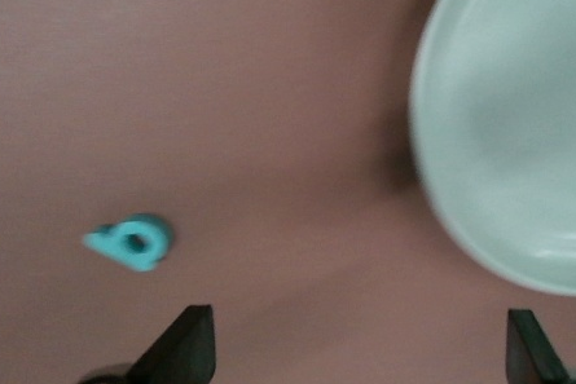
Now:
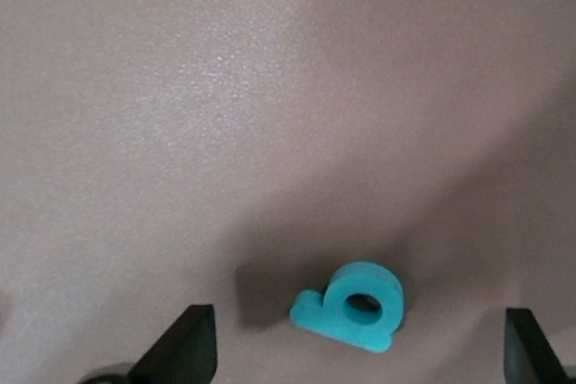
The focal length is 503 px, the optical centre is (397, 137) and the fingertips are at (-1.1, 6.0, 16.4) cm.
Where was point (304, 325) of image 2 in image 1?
[92, 247]
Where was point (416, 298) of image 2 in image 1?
[179, 238]
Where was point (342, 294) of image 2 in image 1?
[123, 232]
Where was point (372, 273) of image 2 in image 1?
[147, 223]
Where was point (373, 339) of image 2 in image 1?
[139, 262]
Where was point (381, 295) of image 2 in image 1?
[151, 238]
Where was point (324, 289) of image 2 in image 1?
[110, 226]
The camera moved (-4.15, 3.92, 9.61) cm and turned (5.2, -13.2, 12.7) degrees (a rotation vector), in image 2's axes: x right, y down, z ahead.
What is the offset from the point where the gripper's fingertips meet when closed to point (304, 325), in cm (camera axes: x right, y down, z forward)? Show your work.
Match in image 1: (92, 247)
Lens distortion: too large to triangulate
Estimated depth ≈ 15.0 cm
Right of the camera = (x − centre x) × depth / focal length = (304 − 397) × 15.0 / 503 = -2.8 cm
Down from the camera = (y − centre y) × depth / focal length = (325 − 137) × 15.0 / 503 = 5.6 cm
From the fingertips = (right, down, depth) − fingertips = (-2.8, 5.6, 15.0) − (-1.1, 6.0, 16.4) = (-1.7, -0.4, -1.4) cm
Between the fingers? yes
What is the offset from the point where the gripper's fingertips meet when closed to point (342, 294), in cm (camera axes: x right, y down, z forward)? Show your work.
Match in image 1: (123, 232)
Lens distortion: too large to triangulate
Estimated depth ≈ 14.7 cm
Right of the camera = (x − centre x) × depth / focal length = (342 − 397) × 14.7 / 503 = -1.6 cm
Down from the camera = (y − centre y) × depth / focal length = (294 − 137) × 14.7 / 503 = 4.6 cm
From the fingertips = (right, down, depth) − fingertips = (-1.6, 4.6, 14.7) − (-1.1, 6.0, 16.4) = (-0.5, -1.4, -1.7) cm
Between the fingers? maybe
